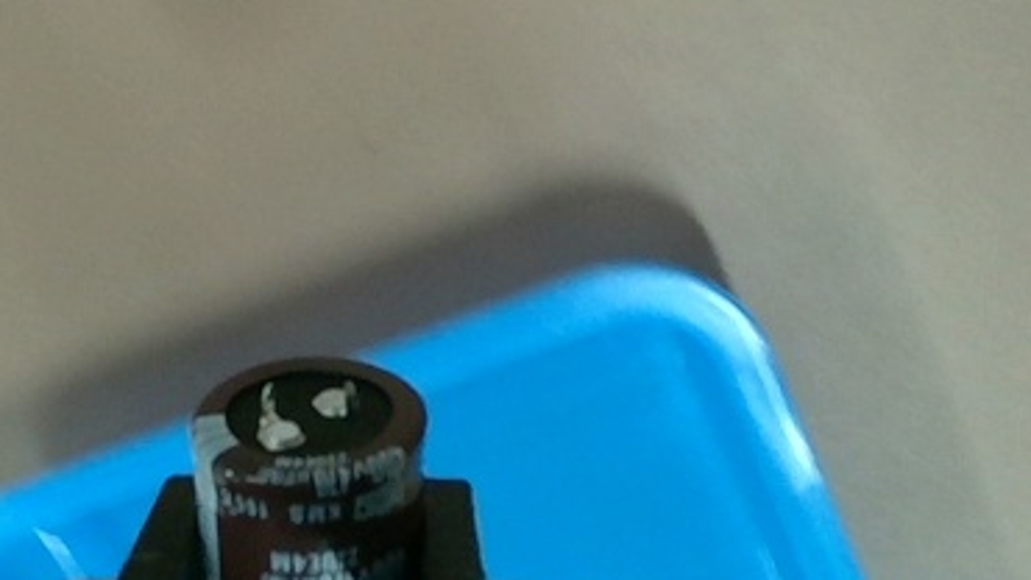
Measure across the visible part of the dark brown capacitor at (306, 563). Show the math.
Real span: about 2.7 cm
Edges: (207, 563), (422, 563)
Span in pixels = 422 - 207 = 215 px
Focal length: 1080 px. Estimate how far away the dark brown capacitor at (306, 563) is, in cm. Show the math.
Depth = focal length * real span / span in pixels = 1080 * 2.7 / 215 = 13.6 cm
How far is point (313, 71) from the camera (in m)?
0.297
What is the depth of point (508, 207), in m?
0.306
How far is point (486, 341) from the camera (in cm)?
28.5
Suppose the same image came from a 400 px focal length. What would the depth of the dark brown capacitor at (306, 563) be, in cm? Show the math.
Depth = focal length * real span / span in pixels = 400 * 2.7 / 215 = 5.0 cm
